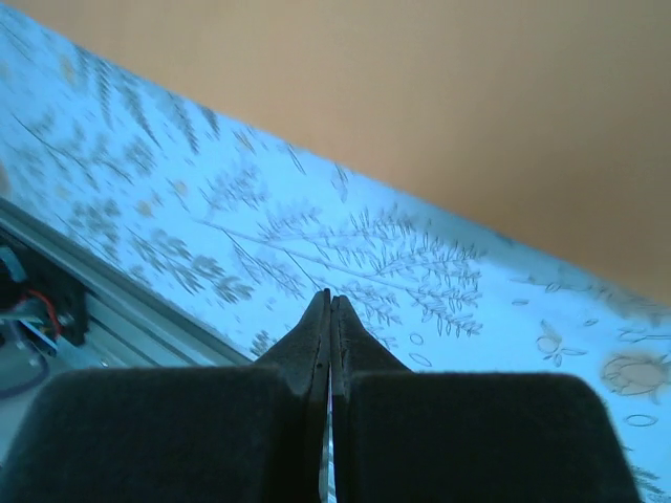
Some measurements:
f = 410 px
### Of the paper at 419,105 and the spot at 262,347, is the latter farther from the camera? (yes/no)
Yes

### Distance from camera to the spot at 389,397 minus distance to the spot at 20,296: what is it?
-12.9 inches

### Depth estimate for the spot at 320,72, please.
6.7 inches

